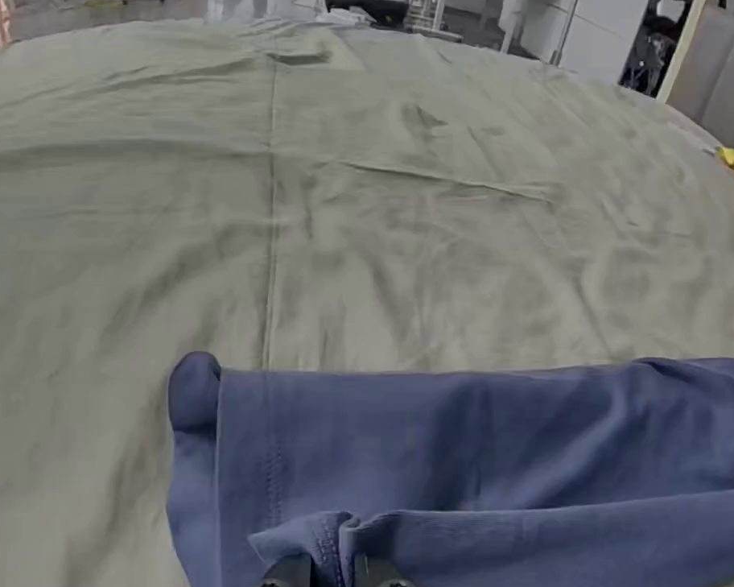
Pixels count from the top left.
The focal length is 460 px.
nearer the camera? the spot at x=521, y=322 or the spot at x=356, y=100 The spot at x=521, y=322 is closer.
How far into the scene is the spot at x=270, y=232, counting from the camera? It's roughly 286 millimeters from the lens.
For the spot at x=278, y=470 and the spot at x=373, y=141, whose distance to the camera is larger? The spot at x=373, y=141 is deeper.
In this image, is the spot at x=719, y=242 over 210 millimeters away from the camera? yes
What is the distance between the camera and the spot at x=512, y=171? Maybe 435 millimeters.
The spot at x=719, y=242 from the spot at x=373, y=141, distance? Around 438 millimeters, point to point.
